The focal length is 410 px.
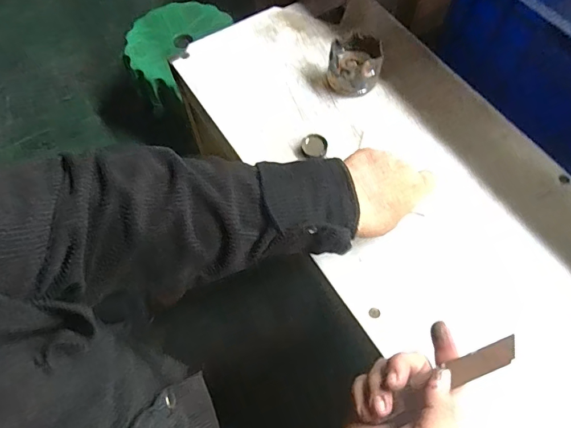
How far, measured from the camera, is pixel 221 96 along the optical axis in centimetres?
52.6

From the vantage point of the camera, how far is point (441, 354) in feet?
0.977

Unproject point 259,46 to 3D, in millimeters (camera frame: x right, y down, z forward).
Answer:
(-35, -228, 564)

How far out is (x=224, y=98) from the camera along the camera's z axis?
526 millimetres

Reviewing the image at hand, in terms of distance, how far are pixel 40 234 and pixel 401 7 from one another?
68.9cm

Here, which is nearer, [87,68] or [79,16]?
[87,68]

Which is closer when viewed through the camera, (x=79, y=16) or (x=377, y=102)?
(x=377, y=102)

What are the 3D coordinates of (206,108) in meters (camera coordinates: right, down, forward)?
(-0.098, -0.131, 0.516)

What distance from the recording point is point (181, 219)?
0.305 metres

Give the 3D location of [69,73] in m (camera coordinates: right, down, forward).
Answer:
(-0.664, -0.435, 1.304)

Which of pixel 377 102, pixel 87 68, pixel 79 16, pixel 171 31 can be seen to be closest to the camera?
pixel 377 102

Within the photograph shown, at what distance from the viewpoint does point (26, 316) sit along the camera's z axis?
24.8cm

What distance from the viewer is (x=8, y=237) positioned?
0.806 ft

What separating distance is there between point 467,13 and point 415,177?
36.3 centimetres

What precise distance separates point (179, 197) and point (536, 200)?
0.397 metres

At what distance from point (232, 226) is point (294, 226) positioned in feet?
0.161

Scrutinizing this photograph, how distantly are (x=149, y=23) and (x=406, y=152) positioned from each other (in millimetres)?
815

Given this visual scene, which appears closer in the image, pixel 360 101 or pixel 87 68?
pixel 360 101

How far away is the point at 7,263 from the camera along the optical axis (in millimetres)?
242

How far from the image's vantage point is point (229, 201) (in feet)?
1.037

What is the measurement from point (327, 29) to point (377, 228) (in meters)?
0.348

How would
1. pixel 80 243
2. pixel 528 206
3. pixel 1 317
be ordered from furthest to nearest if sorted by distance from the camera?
1. pixel 528 206
2. pixel 80 243
3. pixel 1 317

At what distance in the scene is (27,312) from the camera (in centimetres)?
24.9
